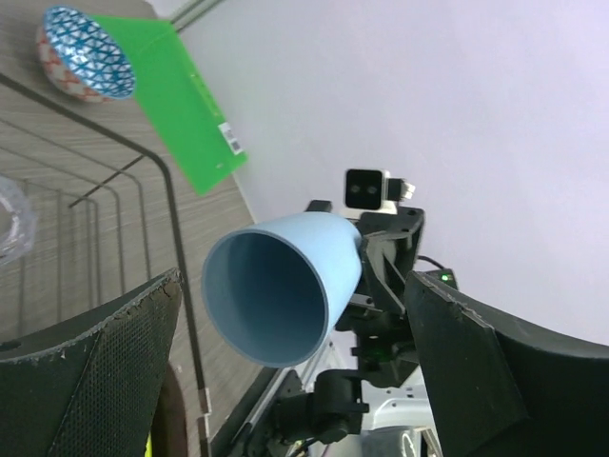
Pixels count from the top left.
[request] please estimate depth for the surface at (397, 122)
(Unit: cm) Answer in JSON.
[reply] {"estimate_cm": 72.9}
[request] Tell me the distance between the surface at (541, 353) and the surface at (397, 122). (Unit: cm) Answer in JSON.
[reply] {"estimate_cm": 71.8}
[request] Who is nearer to the camera, the surface at (541, 353) or the surface at (66, 111)? Answer in JSON.
[reply] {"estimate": "surface at (541, 353)"}
[request] Along the viewing direction, how far away is the surface at (434, 139) (cm)? Answer in JSON.
[reply] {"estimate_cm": 71.6}
[request] Which one is more distant from the lens: the surface at (510, 376) or the surface at (82, 106)? Answer in JSON.
[reply] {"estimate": "surface at (82, 106)"}
